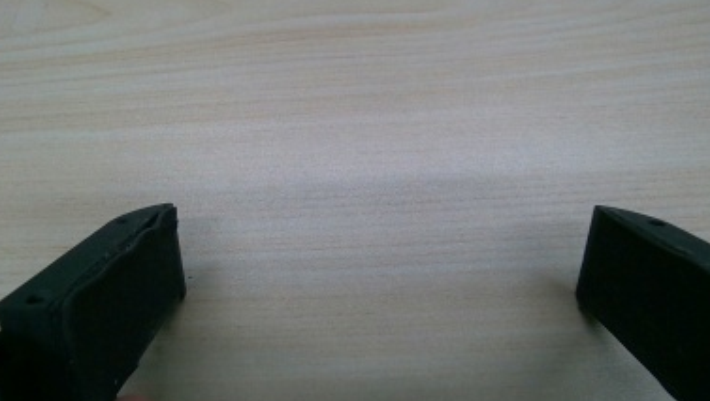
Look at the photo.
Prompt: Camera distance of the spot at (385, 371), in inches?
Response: 4 inches.

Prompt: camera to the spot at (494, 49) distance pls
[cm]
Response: 13 centimeters.

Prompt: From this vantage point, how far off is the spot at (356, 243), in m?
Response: 0.10 meters.

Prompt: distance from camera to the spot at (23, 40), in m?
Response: 0.13 meters.

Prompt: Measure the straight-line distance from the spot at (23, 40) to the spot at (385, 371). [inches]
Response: 6 inches.

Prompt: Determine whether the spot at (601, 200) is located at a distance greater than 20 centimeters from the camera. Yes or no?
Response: No.

